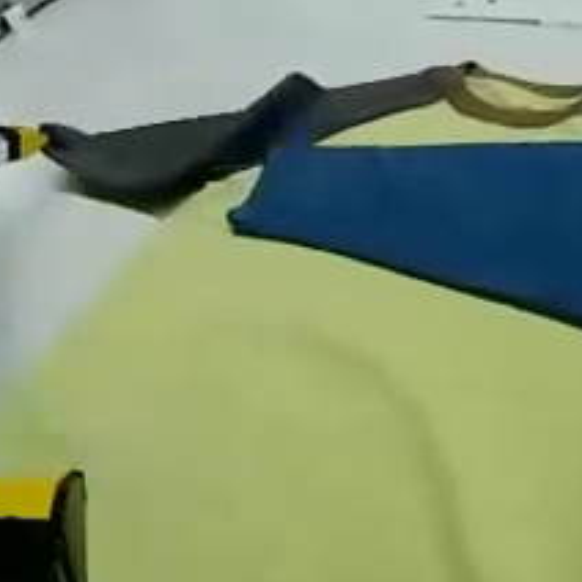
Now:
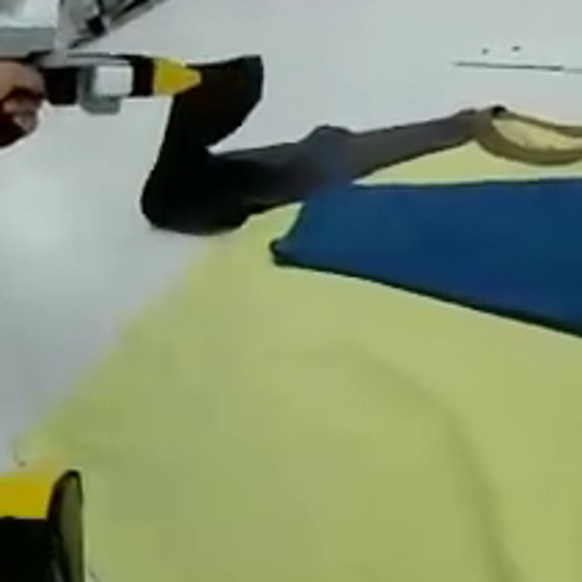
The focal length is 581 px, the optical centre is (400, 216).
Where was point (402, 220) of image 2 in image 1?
[367, 187]
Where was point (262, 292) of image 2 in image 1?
[218, 265]
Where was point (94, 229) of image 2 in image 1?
[47, 197]
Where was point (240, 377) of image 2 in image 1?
[197, 358]
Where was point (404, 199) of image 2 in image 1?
[370, 162]
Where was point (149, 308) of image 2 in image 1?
[107, 282]
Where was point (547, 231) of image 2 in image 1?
[521, 200]
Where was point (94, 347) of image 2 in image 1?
[53, 324]
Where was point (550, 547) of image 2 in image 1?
[520, 551]
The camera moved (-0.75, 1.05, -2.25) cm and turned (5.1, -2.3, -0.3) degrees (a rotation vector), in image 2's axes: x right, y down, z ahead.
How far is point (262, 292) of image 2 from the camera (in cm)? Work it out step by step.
Same point in image 1: (218, 265)
Lens distortion: too large to triangulate
Depth ~ 37.1 cm
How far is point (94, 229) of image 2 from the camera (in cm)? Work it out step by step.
Same point in image 1: (47, 197)
Lens distortion: too large to triangulate
Depth ~ 53.3 cm
